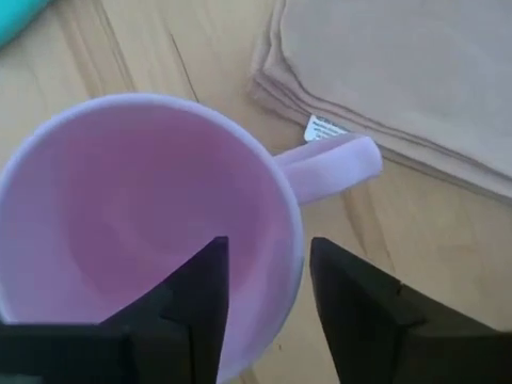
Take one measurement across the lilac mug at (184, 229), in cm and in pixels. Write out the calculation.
True size ≈ 8.2 cm
Endpoints: (0, 177), (303, 263)
Size in pixels = √((303 − 0)² + (263 − 177)²) = 315 px
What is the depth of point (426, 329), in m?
0.052
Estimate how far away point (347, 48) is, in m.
0.173
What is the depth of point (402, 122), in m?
0.177
